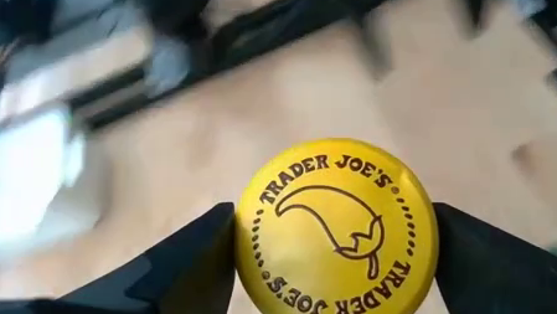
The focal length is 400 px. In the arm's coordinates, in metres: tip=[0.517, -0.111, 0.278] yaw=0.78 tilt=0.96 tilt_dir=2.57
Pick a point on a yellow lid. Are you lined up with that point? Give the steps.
Yellow lid: pixel (335, 241)
Where the gripper would land, going straight down: (331, 227)
Gap right in the image ≈ 0.004 m
Gap up in the image ≈ -0.011 m
Image right, in the arm's axes = (cos(yaw), sin(yaw)) = (cos(0.78), sin(0.78)) = (0.711, 0.703)
Image up, in the arm's axes = (-sin(yaw), cos(yaw)) = (-0.703, 0.711)
Move = gap right * image right + gap up * image up = 0.004 * (0.711, 0.703) + (-0.011) * (-0.703, 0.711) = (0.011, -0.005) m
Target = tip + move = (0.517, -0.111) + (0.011, -0.005) = (0.528, -0.116) m
Distance to move = sqrt(0.011^2 + (-0.005)^2) = 0.012 m
Lined up (within 0.02 m)? 0.012 < 0.02, so yes
